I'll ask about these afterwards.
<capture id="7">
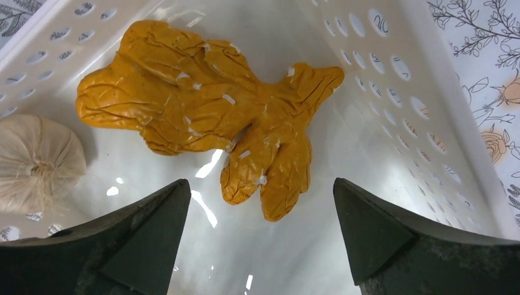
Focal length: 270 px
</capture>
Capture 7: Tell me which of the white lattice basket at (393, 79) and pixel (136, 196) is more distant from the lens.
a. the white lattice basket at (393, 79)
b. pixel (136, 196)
b
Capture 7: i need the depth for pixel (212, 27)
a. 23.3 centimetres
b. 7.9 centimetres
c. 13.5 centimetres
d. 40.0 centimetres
c
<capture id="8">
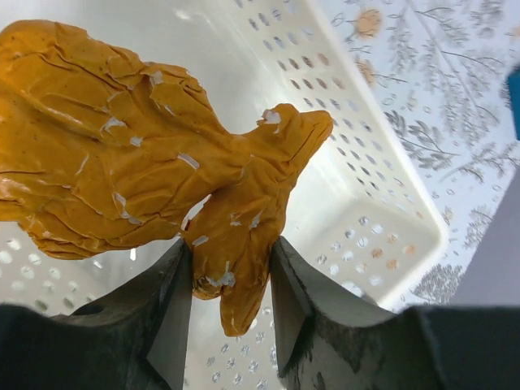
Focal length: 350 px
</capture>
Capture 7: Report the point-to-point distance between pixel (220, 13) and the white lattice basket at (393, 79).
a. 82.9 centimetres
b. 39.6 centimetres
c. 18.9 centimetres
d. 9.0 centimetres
d
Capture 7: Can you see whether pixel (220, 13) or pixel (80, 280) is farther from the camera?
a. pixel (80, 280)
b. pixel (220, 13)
b
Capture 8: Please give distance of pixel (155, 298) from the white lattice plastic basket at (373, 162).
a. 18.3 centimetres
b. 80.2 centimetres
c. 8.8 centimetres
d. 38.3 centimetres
a
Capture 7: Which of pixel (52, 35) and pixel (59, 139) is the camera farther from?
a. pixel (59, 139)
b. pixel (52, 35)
a
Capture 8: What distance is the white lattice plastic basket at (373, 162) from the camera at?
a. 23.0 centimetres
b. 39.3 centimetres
a
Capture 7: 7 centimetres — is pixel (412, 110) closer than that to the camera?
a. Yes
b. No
b
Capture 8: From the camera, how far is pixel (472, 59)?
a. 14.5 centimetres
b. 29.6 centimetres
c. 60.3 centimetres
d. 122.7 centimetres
b
